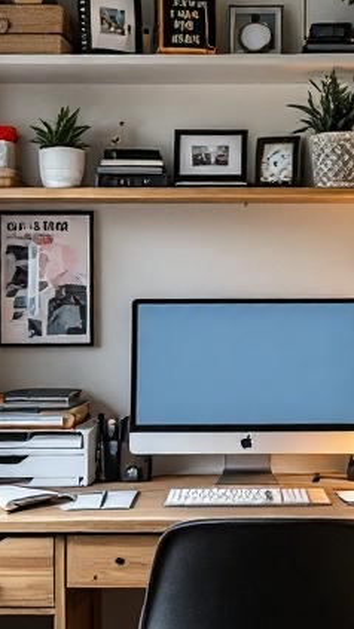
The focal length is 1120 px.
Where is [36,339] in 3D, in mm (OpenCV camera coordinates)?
(-385, 70, 3098)

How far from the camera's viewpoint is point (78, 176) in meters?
2.92

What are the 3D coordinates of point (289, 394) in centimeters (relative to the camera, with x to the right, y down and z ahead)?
(29, 21, 285)

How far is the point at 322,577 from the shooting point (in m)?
1.92

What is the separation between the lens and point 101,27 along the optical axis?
2935 millimetres

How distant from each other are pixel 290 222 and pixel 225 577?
1.36m

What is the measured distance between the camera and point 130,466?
296 cm

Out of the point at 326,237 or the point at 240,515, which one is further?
the point at 326,237

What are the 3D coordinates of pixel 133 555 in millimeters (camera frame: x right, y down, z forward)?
(-95, 527, 2441)

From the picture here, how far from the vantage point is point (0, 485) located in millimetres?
2763

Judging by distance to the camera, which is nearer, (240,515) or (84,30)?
(240,515)

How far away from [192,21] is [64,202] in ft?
1.94

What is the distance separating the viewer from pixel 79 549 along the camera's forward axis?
2451 mm

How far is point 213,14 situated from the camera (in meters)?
2.96

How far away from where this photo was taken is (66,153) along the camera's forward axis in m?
2.90

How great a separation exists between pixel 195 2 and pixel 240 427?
3.65 feet

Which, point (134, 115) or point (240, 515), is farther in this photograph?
point (134, 115)

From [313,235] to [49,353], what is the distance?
0.79 metres

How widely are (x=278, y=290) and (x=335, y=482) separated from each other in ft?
1.79

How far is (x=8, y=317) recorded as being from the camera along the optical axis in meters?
3.11

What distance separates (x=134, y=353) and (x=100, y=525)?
0.60 meters
